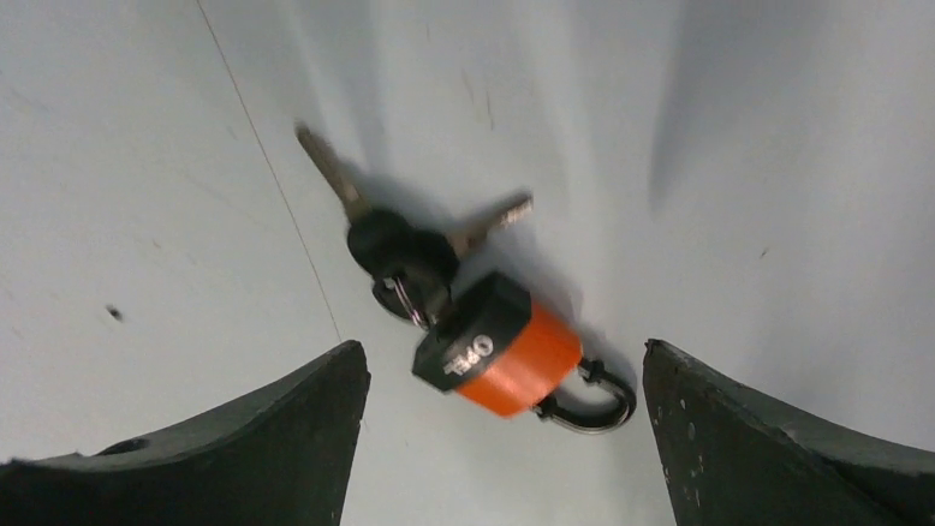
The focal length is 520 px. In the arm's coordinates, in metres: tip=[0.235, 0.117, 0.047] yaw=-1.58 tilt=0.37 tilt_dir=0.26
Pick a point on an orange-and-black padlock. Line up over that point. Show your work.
Orange-and-black padlock: pixel (496, 354)
Where the gripper would land: (510, 317)
Error right in the picture ≈ -0.004 m
Error up in the picture ≈ -0.013 m
Picture right, in the arm's axes = (cos(yaw), sin(yaw)) = (cos(-1.58), sin(-1.58)) = (-0.009, -1.000)
Picture up, in the arm's axes = (-sin(yaw), cos(yaw)) = (1.000, -0.009)
Move = error right × picture right + error up × picture up = -0.004 × (-0.009, -1.000) + (-0.013) × (1.000, -0.009) = (-0.013, 0.004) m
New position = tip + move = (0.235, 0.117) + (-0.013, 0.004) = (0.222, 0.121) m
Length of the move = √((-0.013)² + 0.004²) = 0.014 m
Lined up already (within 0.02 m)? 0.014 < 0.02, so yes
